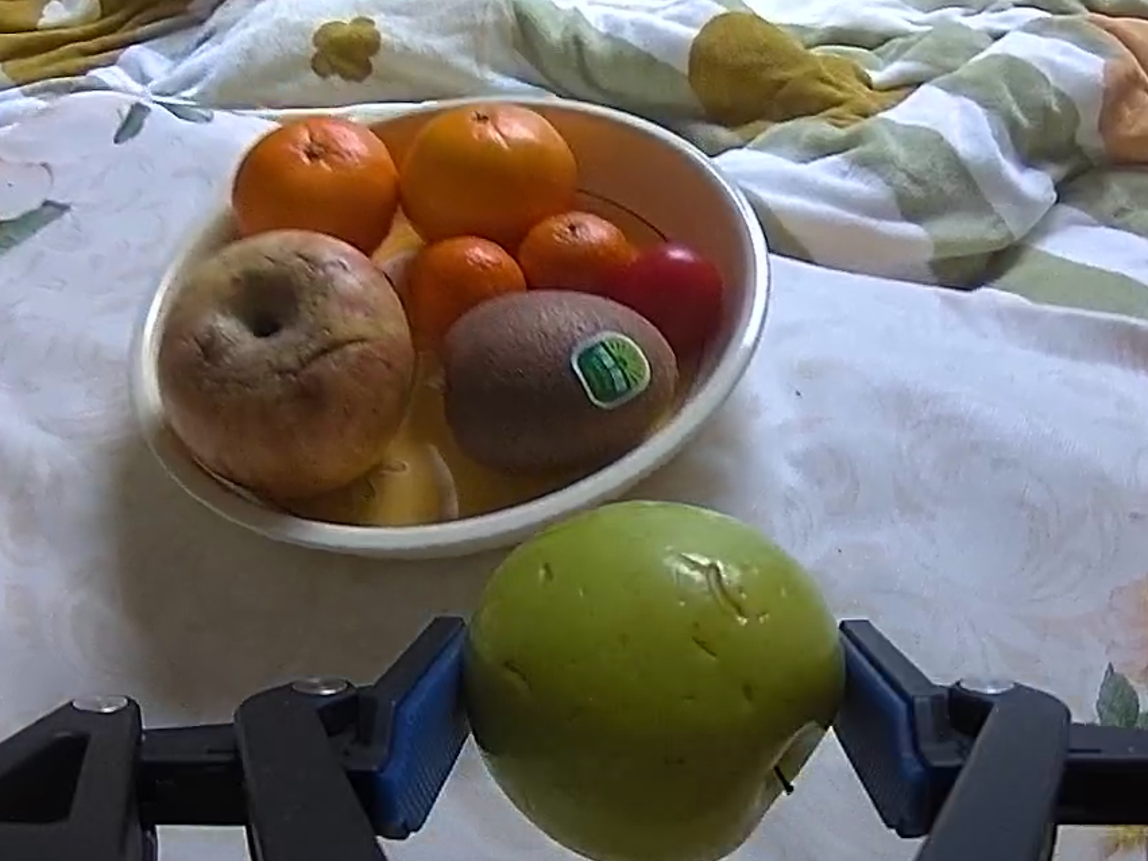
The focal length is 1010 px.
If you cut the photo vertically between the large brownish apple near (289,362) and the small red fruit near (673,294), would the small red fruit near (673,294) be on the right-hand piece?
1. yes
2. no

1

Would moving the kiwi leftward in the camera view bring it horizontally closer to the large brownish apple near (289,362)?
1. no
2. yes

2

